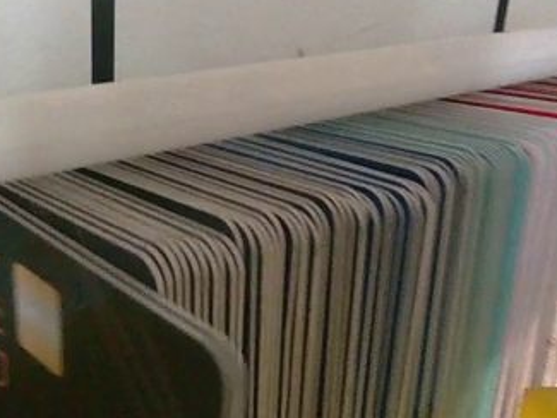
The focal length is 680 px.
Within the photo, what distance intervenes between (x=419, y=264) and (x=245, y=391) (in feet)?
0.081

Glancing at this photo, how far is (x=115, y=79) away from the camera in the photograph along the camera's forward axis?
0.109 m

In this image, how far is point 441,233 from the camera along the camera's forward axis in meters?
0.080

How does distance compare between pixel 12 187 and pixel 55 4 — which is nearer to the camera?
pixel 12 187

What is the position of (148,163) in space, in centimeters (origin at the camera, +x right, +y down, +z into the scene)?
(-1.5, -0.5, 7.8)

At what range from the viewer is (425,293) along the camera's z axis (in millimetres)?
82

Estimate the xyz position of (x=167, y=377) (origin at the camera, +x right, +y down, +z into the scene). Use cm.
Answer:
(-1.0, 1.6, 6.3)

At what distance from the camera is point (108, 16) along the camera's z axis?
0.345 ft

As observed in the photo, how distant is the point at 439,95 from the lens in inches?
3.80

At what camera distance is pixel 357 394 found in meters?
0.080

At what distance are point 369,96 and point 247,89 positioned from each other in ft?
0.062

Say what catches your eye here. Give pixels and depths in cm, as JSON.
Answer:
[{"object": "credit cards", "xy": [400, 273], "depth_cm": 7.8}]

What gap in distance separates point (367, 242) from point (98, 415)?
0.034m

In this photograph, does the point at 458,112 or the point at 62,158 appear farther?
the point at 458,112

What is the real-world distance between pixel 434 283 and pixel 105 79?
6.1cm

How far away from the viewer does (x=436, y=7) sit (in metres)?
0.148

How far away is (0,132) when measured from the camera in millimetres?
60
